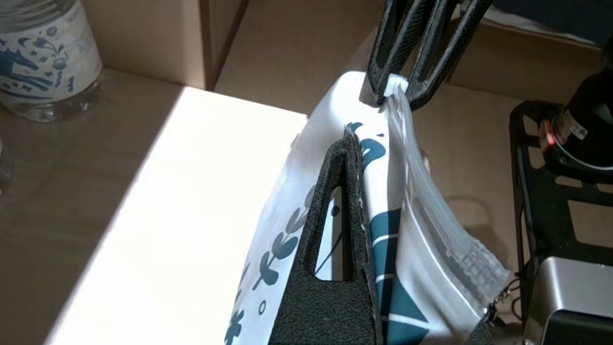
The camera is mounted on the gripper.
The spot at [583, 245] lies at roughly 41.9 cm from the camera.
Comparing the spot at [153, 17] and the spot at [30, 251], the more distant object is the spot at [153, 17].
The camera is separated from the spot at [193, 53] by 31.8 cm.
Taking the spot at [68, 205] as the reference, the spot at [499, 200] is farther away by 103.2 cm.
